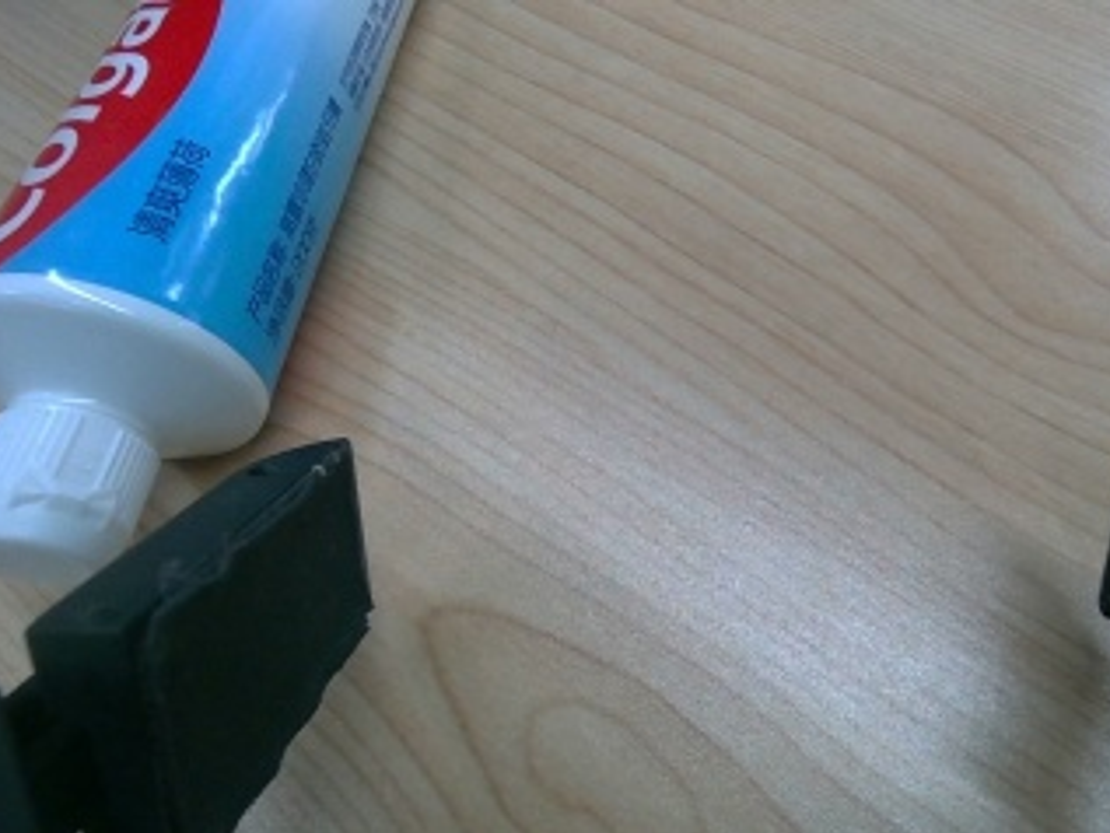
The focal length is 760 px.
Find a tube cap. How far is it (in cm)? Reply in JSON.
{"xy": [36, 488], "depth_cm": 8.3}
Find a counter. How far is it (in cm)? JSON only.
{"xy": [835, 316], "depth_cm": 12.8}
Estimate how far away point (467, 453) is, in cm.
11.7
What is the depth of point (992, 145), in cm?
14.6
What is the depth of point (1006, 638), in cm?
10.2
